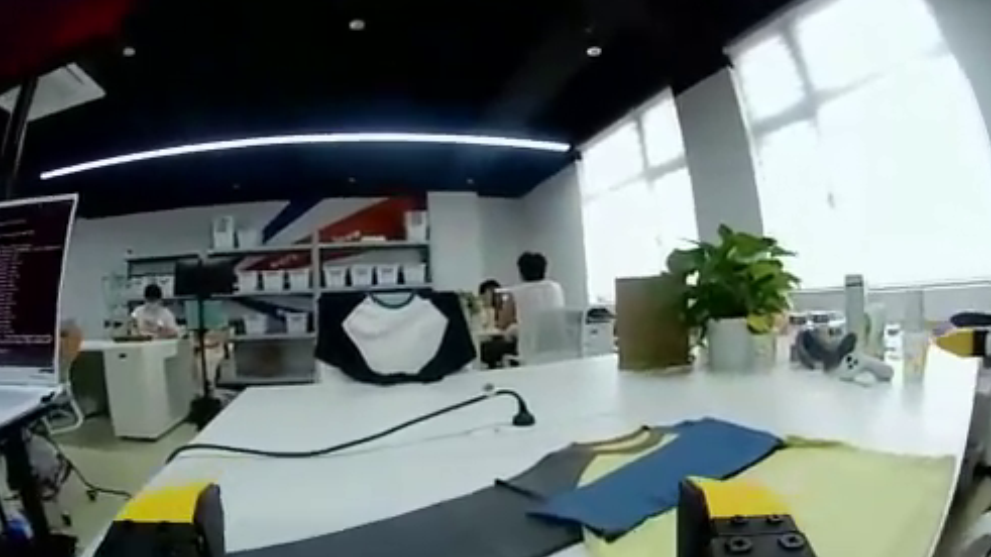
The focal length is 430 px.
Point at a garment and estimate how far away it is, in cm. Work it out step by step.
Location: (384, 344)
Opposite edges: (317, 340), (470, 336)
Apparent size = sqrt((470 - 317)^2 + (340 - 336)^2) = 153 px
True size ≈ 46.3 cm
Depth = focal length * true size / apparent size = 430 * 46.3 / 153 = 130.1 cm
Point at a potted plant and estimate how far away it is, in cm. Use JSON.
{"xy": [737, 283], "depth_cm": 86.9}
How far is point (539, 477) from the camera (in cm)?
42.7
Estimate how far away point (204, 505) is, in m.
0.087
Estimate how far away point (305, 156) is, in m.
4.392
